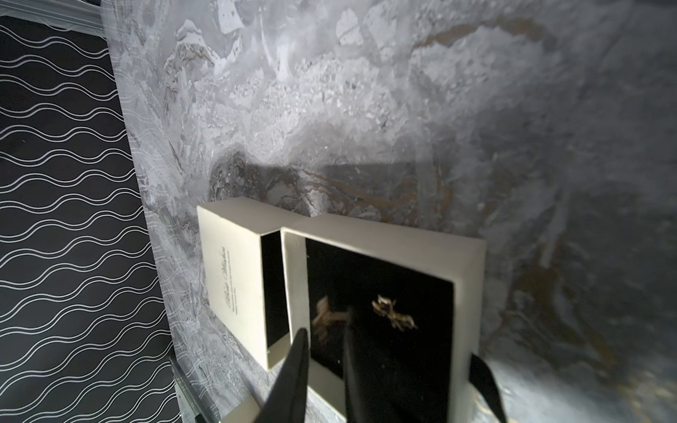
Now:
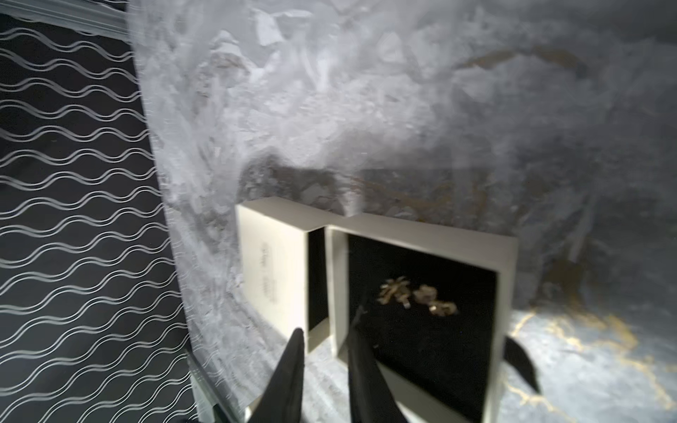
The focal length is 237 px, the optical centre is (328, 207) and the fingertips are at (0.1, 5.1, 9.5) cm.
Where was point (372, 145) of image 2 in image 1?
[334, 138]
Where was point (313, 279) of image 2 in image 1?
[271, 287]
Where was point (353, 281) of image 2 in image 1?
[312, 290]
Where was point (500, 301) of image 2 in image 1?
[457, 315]
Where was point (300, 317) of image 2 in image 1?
[260, 329]
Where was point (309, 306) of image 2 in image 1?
[266, 317]
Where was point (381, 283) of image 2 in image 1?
[340, 293]
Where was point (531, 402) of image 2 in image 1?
out of view
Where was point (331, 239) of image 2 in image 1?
[286, 243]
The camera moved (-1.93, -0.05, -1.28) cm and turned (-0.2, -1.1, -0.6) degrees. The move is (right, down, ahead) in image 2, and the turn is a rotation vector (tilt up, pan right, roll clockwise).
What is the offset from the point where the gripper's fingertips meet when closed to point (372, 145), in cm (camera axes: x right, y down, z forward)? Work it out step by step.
Match in image 1: (334, 138)
Lens distortion: small
Corrected for the turn = (334, 138) rotated by (0.2, 1.1, 0.6) degrees = (339, 137)
Disparity in x = 339 - 372 = -33 px
Pixels from centre = 339 - 328 = 11 px
Depth = (focal length × move right - pixels from centre × move ahead) / disparity = (237 × (-1.93) - 11 × (-1.28)) / (-33) = (-457.41 - (-14.08)) / (-33) = -443.33 / (-33) = 13.4 cm
Right of the camera ≈ 2.5 cm
Down from the camera ≈ -3.3 cm
Offset = (right, down, depth) - fingertips = (2.5, -3.3, 13.4) - (0.1, 5.1, 9.5) = (2.4, -8.4, 3.9) cm
Is that point where the fingertips would close? no
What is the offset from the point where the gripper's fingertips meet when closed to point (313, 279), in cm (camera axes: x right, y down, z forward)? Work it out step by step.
Match in image 1: (271, 287)
Lens distortion: small
Corrected for the turn = (271, 287) rotated by (0.2, 1.1, 0.6) degrees = (275, 285)
Disparity in x = 275 - 313 = -38 px
Pixels from centre = 275 - 328 = -53 px
Depth = (focal length × move right - pixels from centre × move ahead) / disparity = (237 × (-1.93) - (-53) × (-1.28)) / (-38) = (-457.41 - 67.84) / (-38) = -525.25 / (-38) = 13.8 cm
Right of the camera ≈ -0.9 cm
Down from the camera ≈ 3.9 cm
Offset = (right, down, depth) - fingertips = (-0.9, 3.9, 13.8) - (0.1, 5.1, 9.5) = (-1.0, -1.2, 4.3) cm
Is that point where the fingertips would close? no
